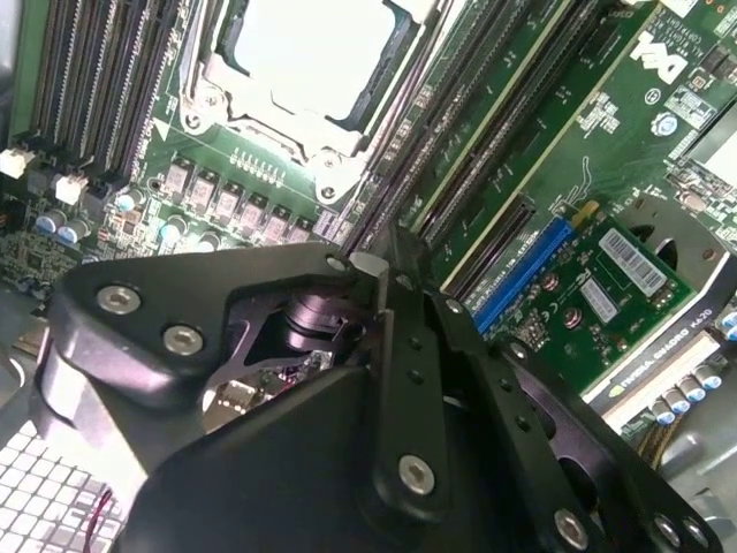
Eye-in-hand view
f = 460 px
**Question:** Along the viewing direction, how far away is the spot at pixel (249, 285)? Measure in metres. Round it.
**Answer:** about 0.09 m

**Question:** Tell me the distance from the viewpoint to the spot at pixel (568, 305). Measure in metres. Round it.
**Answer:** about 0.16 m

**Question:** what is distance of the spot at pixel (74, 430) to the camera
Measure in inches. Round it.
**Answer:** about 3 in

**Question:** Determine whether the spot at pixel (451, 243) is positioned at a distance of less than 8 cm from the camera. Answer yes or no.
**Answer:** no

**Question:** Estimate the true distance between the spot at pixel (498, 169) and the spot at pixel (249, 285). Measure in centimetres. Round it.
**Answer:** about 11 cm

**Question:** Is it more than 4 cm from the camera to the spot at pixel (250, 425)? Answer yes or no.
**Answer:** yes

